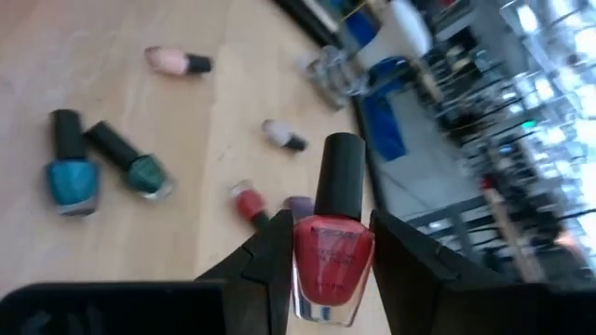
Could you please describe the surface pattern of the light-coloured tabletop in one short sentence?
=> It has a faint, pale wood-grain look.
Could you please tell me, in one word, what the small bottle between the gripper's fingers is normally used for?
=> Manicure
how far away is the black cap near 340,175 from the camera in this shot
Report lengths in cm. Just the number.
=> 9.9
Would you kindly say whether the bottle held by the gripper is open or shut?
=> The bottle is shut, with its cap on.
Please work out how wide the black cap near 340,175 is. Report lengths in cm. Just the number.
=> 1.4
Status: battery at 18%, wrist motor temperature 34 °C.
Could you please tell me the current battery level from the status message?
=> The battery is at 18%.
